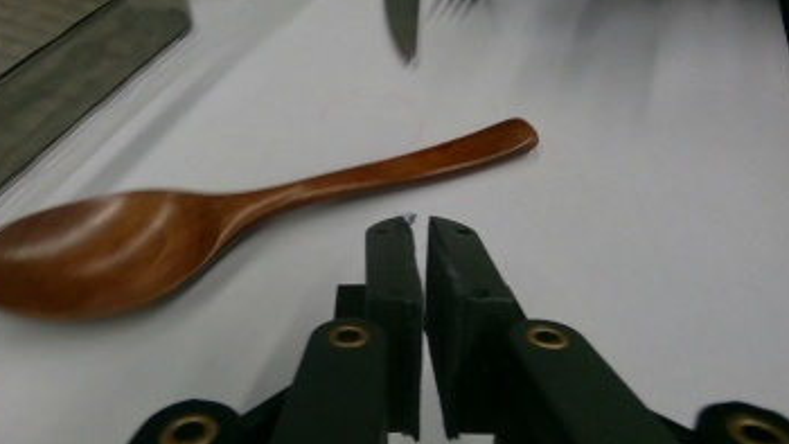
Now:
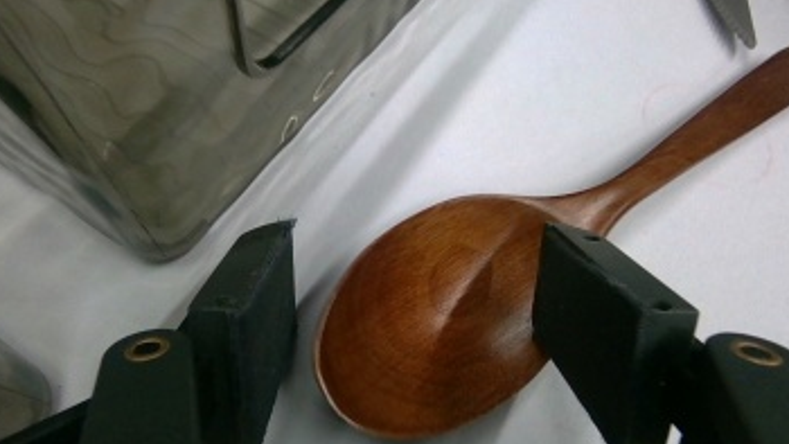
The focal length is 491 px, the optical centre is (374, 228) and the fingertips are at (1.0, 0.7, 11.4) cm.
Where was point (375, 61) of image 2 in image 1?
[107, 110]
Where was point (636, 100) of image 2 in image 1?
[319, 106]
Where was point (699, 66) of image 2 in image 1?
[378, 78]
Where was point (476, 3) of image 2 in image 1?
[203, 57]
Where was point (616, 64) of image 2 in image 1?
[309, 84]
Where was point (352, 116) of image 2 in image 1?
[82, 149]
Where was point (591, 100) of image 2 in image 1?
[282, 111]
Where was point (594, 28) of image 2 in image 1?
[296, 61]
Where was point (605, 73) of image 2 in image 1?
[298, 91]
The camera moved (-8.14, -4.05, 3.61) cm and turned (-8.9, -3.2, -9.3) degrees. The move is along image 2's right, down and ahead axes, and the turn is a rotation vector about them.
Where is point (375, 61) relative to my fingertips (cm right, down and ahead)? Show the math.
Match in image 1: (107, 110)
Lens distortion: small
With the camera's turn undone = (107, 110) rotated by (8.9, 3.2, 9.3) degrees = (157, -11)
Shift in x = 157 − 375 = -218 px
Pixels from centre = 157 − 374 = -217 px
Depth = (focal length × move right − pixels from centre × move ahead) / shift = (491 × (-8.14) − (-217) × 3.61) / (-218) = (-3996.74 − (-783.37)) / (-218) = -3213.37 / (-218) = 14.7 cm
Right of the camera = (x − centre x) × depth / focal length = (375 − 374) × 14.7 / 491 = 0.0 cm
Down from the camera = (y − centre y) × depth / focal length = (61 − 228) × 14.7 / 491 = -5.0 cm
From the fingertips = (right, down, depth) − fingertips = (0.0, -5.0, 14.7) − (1.0, 0.7, 11.4) = (-1.0, -5.7, 3.3) cm
Would the fingertips close on that exact spot? no
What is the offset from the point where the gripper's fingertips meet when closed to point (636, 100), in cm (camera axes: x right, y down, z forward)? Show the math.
Match in image 1: (319, 106)
Lens distortion: small
With the camera's turn undone = (319, 106) rotated by (8.9, 3.2, 9.3) degrees = (372, 16)
Shift in x = 372 − 636 = -264 px
Pixels from centre = 372 − 374 = -2 px
Depth = (focal length × move right − pixels from centre × move ahead) / shift = (491 × (-8.14) − (-2) × 3.61) / (-264) = (-3996.74 − (-7.22)) / (-264) = -3989.52 / (-264) = 15.1 cm
Right of the camera = (x − centre x) × depth / focal length = (636 − 374) × 15.1 / 491 = 8.1 cm
Down from the camera = (y − centre y) × depth / focal length = (100 − 228) × 15.1 / 491 = -3.9 cm
From the fingertips = (right, down, depth) − fingertips = (8.1, -3.9, 15.1) − (1.0, 0.7, 11.4) = (7.1, -4.6, 3.7) cm
Would the fingertips close on that exact spot? no
